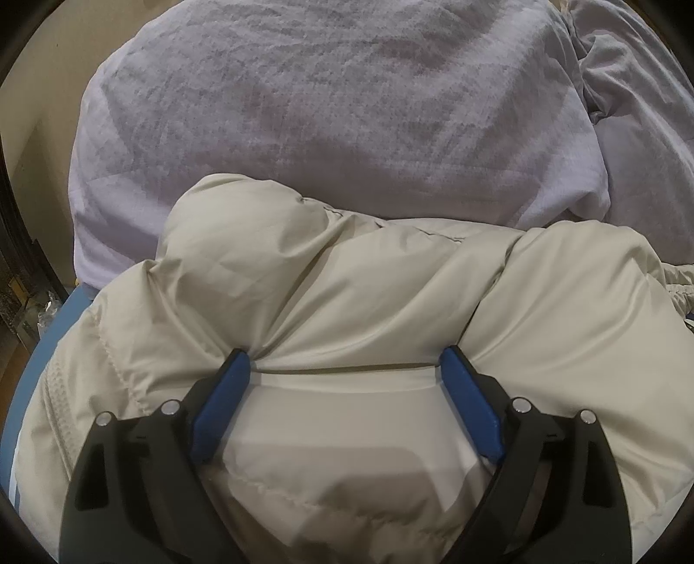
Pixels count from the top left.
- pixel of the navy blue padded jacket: Can't see any navy blue padded jacket
